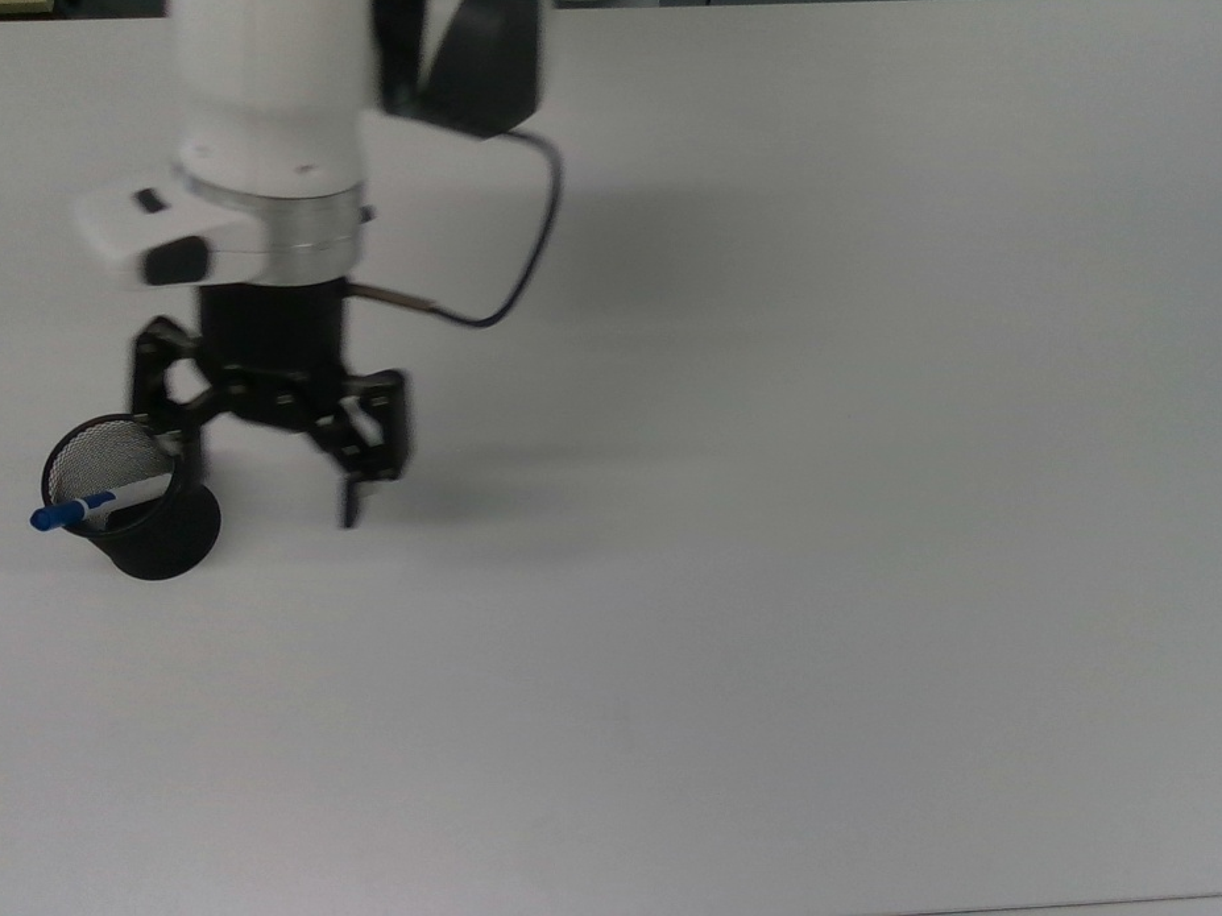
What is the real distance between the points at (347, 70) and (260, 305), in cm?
12.5
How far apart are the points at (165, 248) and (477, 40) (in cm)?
18.1
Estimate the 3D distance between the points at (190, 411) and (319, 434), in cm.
7.2
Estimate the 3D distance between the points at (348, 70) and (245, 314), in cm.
13.4
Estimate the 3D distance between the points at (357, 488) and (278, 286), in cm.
13.2
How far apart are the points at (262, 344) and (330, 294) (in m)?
0.041
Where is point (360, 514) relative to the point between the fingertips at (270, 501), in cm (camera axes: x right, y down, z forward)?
5.5, 0.7, -1.1
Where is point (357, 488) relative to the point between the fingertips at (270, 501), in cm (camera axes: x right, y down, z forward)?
5.7, -0.9, -2.2
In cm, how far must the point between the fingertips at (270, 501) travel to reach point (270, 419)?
6.8
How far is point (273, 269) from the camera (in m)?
0.557
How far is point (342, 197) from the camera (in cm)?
55.5
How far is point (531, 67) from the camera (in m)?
0.600
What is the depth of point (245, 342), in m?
0.585
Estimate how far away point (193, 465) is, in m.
0.674
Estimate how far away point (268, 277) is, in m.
0.559
